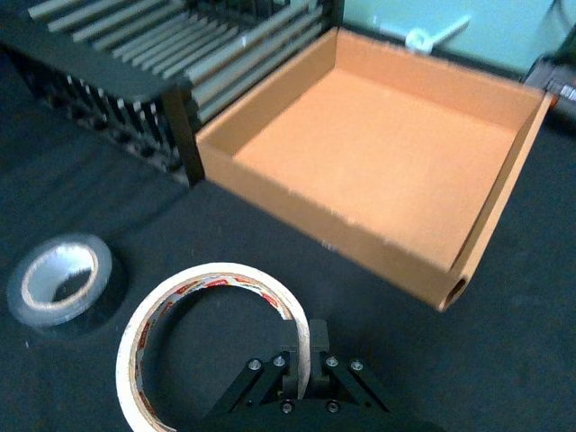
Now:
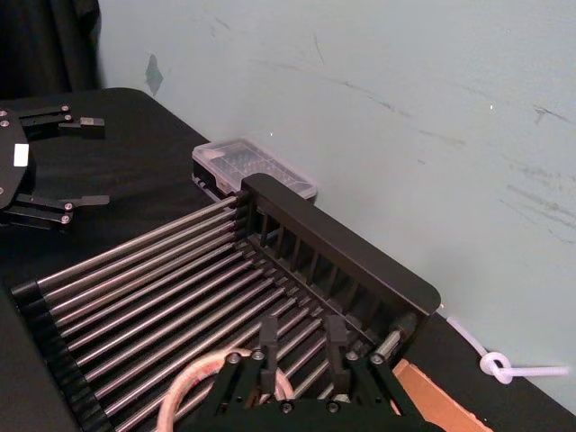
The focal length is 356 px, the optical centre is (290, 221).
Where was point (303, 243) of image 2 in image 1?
out of view
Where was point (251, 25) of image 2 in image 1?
out of view
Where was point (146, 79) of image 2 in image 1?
out of view
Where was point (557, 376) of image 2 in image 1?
[463, 28]
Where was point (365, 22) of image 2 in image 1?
out of view
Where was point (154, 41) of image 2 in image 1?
out of view
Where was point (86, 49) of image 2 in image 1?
out of view
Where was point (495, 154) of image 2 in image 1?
out of view
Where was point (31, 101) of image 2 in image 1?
out of view
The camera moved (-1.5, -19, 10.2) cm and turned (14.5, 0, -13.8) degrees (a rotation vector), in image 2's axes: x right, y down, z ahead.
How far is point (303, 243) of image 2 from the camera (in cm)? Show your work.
In image 1: out of view, so can't triangulate
Depth by eye ≈ 33.4 cm
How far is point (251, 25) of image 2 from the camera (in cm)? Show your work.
In image 1: out of view, so can't triangulate
Depth by eye ≈ 42.9 cm
